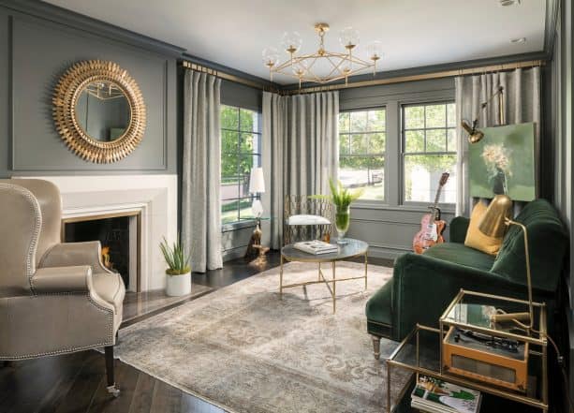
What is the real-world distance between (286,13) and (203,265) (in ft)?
9.27

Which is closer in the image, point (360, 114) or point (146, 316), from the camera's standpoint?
point (146, 316)

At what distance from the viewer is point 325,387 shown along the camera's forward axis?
225cm

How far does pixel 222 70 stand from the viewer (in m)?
5.05

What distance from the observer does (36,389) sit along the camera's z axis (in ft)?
7.36

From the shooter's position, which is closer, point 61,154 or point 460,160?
point 61,154

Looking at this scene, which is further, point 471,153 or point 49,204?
point 471,153

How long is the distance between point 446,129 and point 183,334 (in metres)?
3.99

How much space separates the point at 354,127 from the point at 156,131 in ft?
9.38

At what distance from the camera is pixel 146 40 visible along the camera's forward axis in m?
3.88

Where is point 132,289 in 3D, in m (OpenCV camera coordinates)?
(-1.52, 0.82, 4.02)

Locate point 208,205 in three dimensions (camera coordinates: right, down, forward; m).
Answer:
(-0.93, -0.01, 4.82)

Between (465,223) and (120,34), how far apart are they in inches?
149

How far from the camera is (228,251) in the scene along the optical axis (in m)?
5.38

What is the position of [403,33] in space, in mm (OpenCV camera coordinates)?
(1086, -1620, 3824)

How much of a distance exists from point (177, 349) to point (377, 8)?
9.66ft

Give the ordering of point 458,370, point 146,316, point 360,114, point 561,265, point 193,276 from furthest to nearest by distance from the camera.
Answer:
point 360,114, point 193,276, point 146,316, point 561,265, point 458,370

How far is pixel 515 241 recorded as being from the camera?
2191mm

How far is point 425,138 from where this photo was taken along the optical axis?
17.4ft

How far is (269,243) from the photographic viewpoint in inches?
238

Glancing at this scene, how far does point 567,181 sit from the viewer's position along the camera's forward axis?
7.02 feet

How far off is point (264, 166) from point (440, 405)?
4435 millimetres

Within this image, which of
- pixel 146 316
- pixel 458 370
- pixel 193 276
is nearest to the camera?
pixel 458 370
